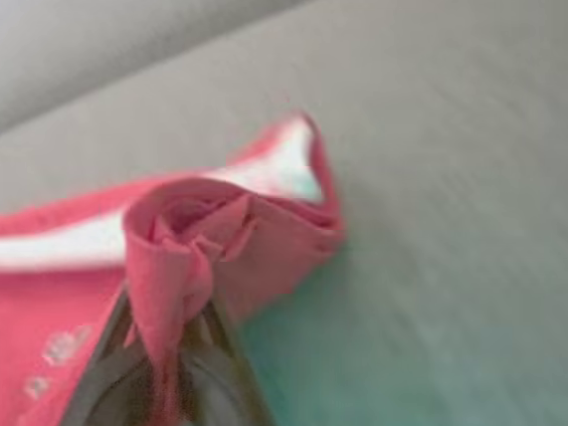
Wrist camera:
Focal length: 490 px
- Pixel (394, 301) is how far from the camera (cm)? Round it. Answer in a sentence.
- The camera sees pixel (394, 301) at a depth of 15 cm.
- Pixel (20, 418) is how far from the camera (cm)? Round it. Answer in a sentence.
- The camera sees pixel (20, 418) at a depth of 13 cm.
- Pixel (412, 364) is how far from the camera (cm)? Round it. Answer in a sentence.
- The camera sees pixel (412, 364) at a depth of 14 cm.
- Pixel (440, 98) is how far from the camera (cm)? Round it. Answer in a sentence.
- The camera sees pixel (440, 98) at a depth of 21 cm.
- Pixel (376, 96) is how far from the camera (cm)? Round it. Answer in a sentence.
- The camera sees pixel (376, 96) at a depth of 22 cm.
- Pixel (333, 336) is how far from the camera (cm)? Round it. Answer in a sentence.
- The camera sees pixel (333, 336) at a depth of 14 cm.
